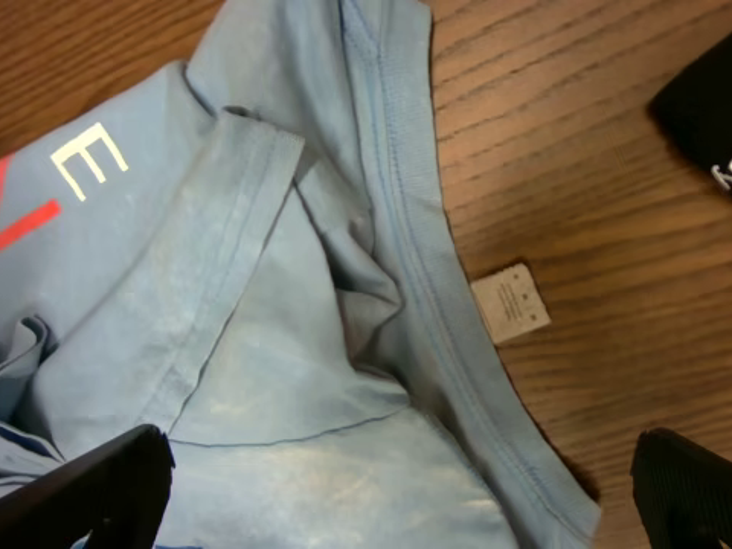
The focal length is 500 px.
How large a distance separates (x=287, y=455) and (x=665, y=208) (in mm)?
178

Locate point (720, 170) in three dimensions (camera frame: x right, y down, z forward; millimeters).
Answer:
(114, -34, 150)

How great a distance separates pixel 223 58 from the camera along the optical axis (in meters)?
0.21

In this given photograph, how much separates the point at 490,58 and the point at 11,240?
0.774ft

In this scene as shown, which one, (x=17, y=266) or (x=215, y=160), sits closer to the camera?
(x=215, y=160)

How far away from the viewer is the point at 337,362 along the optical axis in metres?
0.18

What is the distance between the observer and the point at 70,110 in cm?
23.2

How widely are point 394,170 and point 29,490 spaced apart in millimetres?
156

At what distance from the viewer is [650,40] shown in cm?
16.4

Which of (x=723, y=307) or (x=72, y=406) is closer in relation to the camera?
(x=723, y=307)

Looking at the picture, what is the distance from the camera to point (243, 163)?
16.5cm

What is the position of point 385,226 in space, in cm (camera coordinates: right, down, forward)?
(0.8, -2.0, 20.2)

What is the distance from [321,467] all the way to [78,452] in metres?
0.12

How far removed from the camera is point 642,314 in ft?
0.59

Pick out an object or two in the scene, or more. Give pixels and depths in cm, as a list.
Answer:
- hem [426, 308]: 20.3 cm
- small white tag [510, 299]: 19.3 cm

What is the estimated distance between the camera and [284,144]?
0.536ft

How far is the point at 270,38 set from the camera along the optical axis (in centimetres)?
20.0

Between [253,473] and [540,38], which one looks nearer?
[540,38]
